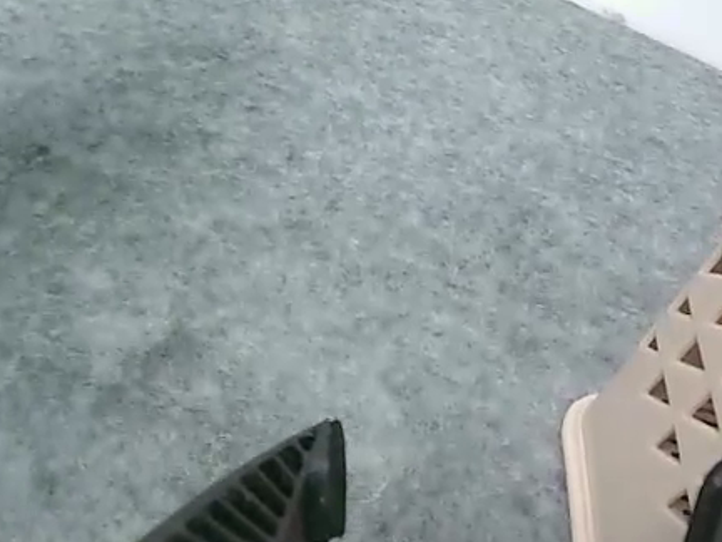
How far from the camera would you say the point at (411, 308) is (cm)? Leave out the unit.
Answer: 21.9
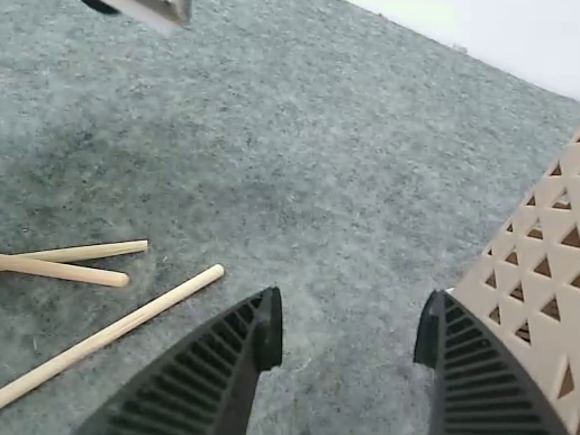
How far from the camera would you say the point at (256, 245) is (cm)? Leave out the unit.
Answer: 21.5
